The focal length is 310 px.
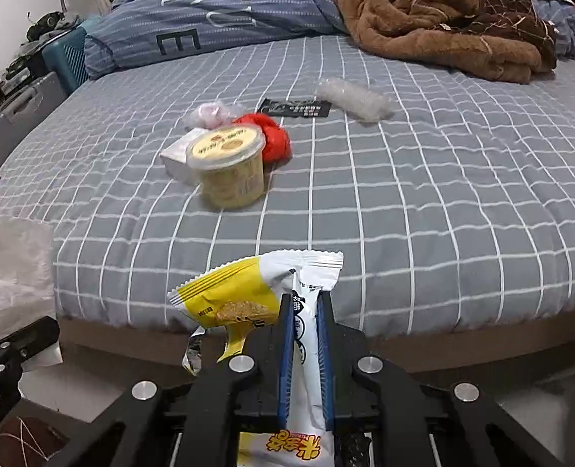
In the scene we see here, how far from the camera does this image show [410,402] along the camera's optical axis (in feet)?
0.194

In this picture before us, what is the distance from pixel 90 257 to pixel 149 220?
0.094m

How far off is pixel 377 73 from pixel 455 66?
19.7cm

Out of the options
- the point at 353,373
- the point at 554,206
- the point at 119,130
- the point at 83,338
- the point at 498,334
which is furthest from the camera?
the point at 119,130

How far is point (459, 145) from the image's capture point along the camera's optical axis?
380 millimetres

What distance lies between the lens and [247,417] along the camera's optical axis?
6.3cm

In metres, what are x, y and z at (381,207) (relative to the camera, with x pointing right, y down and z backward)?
(0.098, -0.027, -0.314)

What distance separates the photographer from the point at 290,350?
86 millimetres

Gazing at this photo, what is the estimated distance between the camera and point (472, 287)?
0.255 meters

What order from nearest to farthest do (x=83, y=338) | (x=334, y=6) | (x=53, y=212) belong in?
(x=53, y=212) < (x=83, y=338) < (x=334, y=6)

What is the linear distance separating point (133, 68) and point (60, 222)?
84.8 cm

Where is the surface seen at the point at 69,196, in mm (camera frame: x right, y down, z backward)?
(-368, -60, -426)

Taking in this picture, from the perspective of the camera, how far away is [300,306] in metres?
0.122

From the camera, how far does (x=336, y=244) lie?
0.292m

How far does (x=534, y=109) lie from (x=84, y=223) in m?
0.780

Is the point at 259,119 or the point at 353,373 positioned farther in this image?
the point at 259,119

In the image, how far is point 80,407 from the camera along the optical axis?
694 mm

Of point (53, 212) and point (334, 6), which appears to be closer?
point (53, 212)

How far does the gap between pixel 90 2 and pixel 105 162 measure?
121.2cm

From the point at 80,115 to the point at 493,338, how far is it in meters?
1.070

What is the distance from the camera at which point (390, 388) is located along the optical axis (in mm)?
64

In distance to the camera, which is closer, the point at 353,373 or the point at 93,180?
the point at 353,373

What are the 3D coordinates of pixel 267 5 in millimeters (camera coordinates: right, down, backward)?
(-74, -694, -763)
